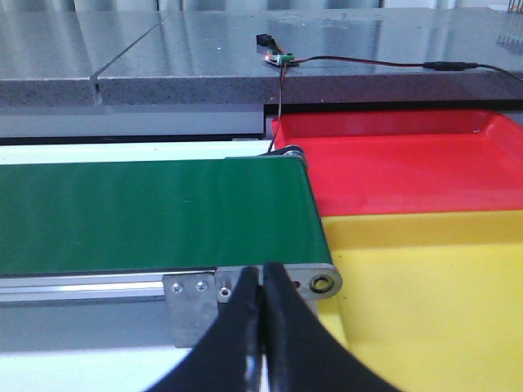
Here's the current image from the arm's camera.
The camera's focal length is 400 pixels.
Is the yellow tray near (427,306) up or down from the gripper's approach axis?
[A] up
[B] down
B
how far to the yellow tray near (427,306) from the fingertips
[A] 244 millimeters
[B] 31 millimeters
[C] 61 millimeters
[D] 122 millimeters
A
